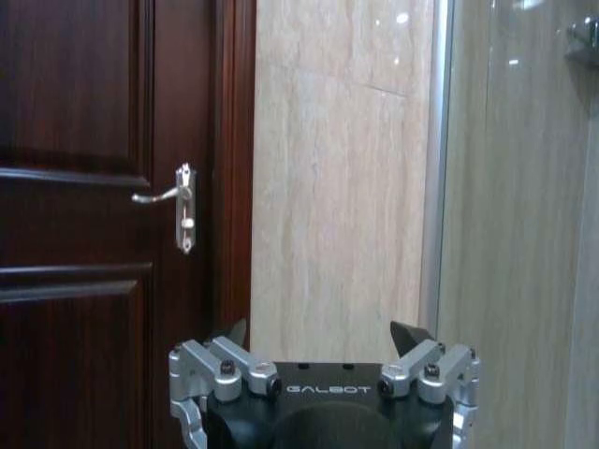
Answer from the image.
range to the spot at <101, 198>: 61.7 cm
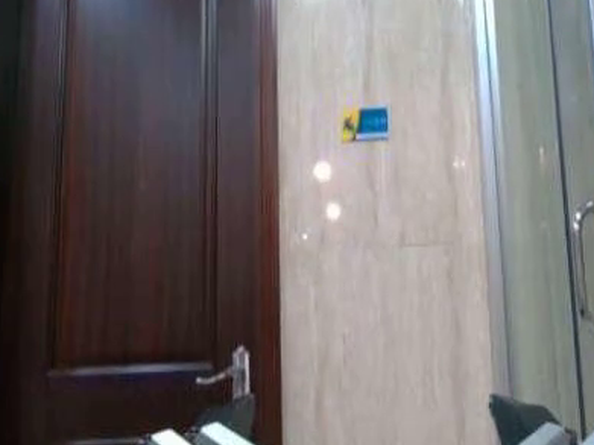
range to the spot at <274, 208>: 115.5 cm
